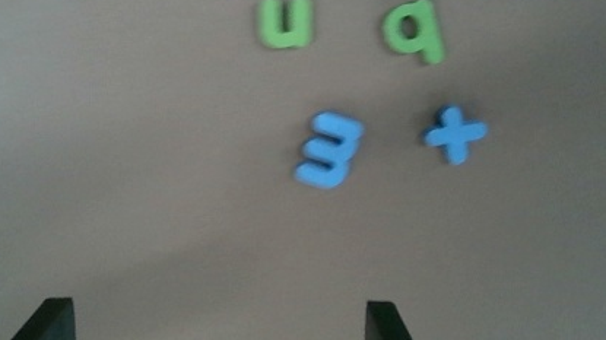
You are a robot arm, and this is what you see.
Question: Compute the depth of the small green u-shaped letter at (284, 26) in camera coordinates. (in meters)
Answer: 0.278 m or so.

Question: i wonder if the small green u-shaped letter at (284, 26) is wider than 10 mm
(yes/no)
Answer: Yes

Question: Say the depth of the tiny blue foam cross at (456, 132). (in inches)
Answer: Somewhere near 11.2 in.

